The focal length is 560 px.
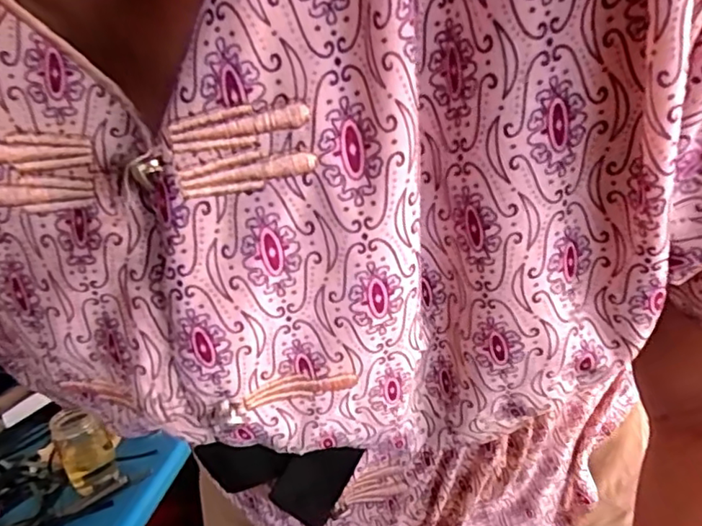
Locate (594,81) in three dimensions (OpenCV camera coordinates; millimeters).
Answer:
(60, -45, 140)

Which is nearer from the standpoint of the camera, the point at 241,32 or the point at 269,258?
the point at 241,32

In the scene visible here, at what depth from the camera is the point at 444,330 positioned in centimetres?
19.6

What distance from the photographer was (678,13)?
4.51 inches

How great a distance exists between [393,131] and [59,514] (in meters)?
1.00

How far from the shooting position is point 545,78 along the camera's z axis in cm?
13.7

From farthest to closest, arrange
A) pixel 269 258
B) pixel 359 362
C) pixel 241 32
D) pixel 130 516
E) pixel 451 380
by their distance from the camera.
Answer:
pixel 130 516, pixel 451 380, pixel 359 362, pixel 269 258, pixel 241 32

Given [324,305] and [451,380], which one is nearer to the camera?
[324,305]

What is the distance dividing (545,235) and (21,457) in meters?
1.19

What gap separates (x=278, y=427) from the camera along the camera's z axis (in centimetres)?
18.8

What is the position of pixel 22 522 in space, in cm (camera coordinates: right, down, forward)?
(-52.1, 41.3, 89.5)

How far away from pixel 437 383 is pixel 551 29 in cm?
12.8

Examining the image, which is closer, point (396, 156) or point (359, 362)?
point (396, 156)

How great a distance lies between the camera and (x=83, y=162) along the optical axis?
15.7 centimetres

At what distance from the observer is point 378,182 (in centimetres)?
14.1

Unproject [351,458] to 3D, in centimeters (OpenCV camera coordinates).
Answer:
(0.0, 9.5, 27.4)

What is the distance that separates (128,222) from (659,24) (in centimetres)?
13.8

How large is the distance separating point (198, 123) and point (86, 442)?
934 millimetres

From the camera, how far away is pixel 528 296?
0.17 meters

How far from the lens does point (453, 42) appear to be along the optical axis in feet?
0.47

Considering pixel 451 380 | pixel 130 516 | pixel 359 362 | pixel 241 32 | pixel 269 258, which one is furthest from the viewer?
pixel 130 516

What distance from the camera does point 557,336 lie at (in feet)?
0.57

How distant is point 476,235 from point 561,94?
4.3 centimetres
